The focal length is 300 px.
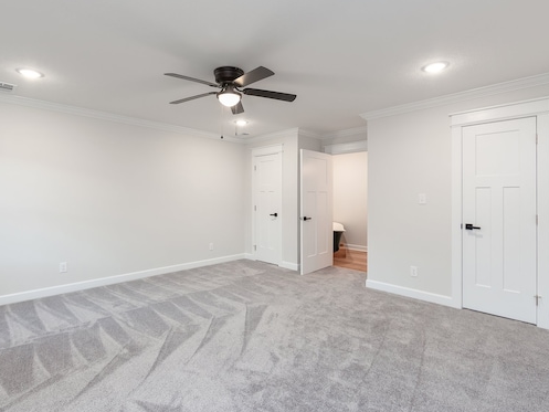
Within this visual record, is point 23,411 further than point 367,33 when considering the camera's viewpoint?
No

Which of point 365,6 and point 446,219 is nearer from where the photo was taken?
point 365,6

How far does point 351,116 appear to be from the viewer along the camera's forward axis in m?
4.39

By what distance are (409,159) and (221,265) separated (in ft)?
11.3

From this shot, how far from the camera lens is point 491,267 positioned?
11.0 feet

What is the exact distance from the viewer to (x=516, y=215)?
320 centimetres

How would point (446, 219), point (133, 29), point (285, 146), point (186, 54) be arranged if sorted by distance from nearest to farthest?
point (133, 29) → point (186, 54) → point (446, 219) → point (285, 146)

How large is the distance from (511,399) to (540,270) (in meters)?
1.65

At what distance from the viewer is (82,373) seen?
2.01m

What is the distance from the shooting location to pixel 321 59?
2571 mm

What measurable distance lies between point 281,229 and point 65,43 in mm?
3981

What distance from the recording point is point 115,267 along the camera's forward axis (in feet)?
13.7

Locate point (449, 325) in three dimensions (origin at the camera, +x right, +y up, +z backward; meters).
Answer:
(1.69, -1.17, -3.05)

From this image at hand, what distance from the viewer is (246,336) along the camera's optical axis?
8.76 feet

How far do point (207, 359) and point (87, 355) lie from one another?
96 cm

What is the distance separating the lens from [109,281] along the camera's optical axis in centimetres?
409

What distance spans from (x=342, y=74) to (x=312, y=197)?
7.82 ft

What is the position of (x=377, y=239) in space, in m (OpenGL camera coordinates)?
(1.38, -0.46, -4.20)

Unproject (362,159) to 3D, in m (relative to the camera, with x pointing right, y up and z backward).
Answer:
(2.05, 1.09, -7.31)

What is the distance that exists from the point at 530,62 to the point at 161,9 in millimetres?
3031

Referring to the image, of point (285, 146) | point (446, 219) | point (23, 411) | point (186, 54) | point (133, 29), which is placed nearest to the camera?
point (23, 411)

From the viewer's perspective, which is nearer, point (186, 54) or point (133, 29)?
point (133, 29)

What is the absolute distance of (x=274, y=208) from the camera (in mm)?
5530
